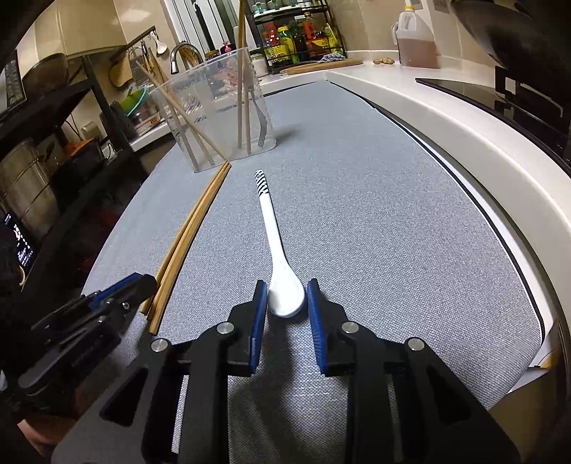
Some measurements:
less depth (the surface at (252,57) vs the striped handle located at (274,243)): striped handle located at (274,243)
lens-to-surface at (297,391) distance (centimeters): 9.2
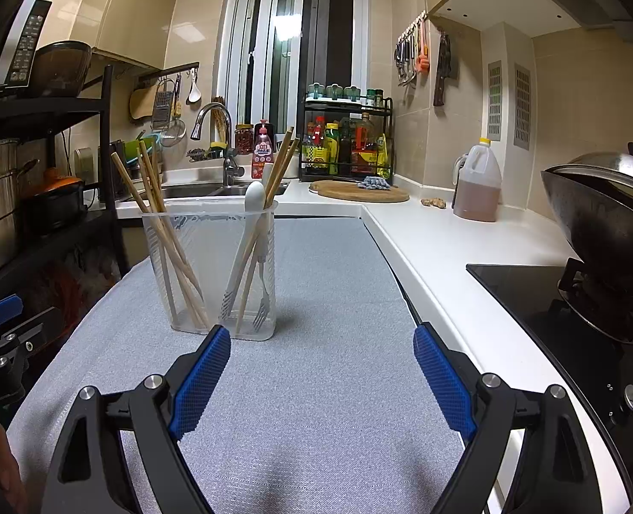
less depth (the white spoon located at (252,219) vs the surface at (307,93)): white spoon located at (252,219)
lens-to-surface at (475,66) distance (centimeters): 60.9
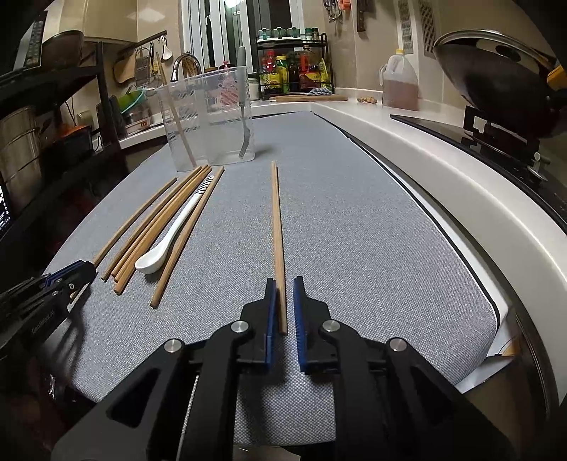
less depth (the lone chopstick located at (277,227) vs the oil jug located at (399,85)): lone chopstick
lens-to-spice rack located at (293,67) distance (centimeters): 95.5
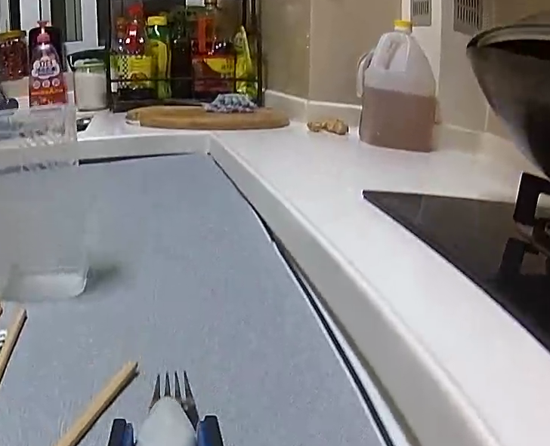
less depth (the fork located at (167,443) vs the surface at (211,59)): fork located at (167,443)
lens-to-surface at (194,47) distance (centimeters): 118.3
